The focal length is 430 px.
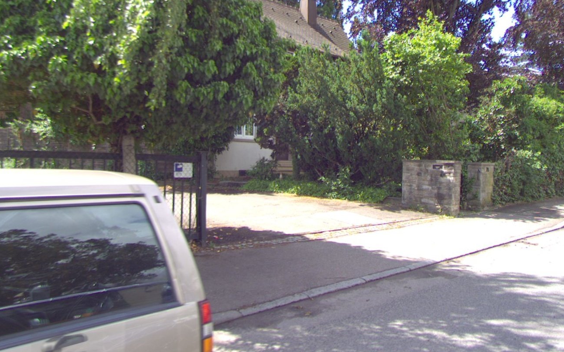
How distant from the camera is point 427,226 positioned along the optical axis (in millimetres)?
9318

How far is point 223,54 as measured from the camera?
17.2 ft

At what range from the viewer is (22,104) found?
5640mm

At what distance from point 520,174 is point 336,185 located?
18.6 ft

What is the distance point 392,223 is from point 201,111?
18.2 ft

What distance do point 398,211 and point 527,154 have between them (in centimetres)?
559

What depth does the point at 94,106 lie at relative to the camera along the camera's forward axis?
6122mm

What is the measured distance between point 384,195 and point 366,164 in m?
1.42

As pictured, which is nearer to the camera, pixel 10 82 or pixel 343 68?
pixel 10 82

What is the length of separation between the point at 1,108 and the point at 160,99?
2.24 meters

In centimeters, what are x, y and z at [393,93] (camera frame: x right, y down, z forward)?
(317, -225, 1220)

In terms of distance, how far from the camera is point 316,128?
13610mm

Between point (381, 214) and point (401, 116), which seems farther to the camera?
point (401, 116)

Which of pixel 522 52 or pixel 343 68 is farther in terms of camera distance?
pixel 522 52

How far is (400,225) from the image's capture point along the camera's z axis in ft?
30.8

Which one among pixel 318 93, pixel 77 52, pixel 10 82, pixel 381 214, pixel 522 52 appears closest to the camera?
pixel 77 52

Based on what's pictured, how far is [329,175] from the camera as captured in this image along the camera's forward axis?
47.1ft

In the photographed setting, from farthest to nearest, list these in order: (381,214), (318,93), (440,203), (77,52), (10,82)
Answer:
(318,93), (440,203), (381,214), (10,82), (77,52)

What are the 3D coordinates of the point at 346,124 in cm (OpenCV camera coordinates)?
(187, -143, 1240)

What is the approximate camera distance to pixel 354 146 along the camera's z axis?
43.3 feet

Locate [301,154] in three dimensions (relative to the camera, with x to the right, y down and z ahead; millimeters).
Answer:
(657, -709, 14514)

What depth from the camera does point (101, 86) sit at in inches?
181

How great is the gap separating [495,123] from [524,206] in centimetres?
407
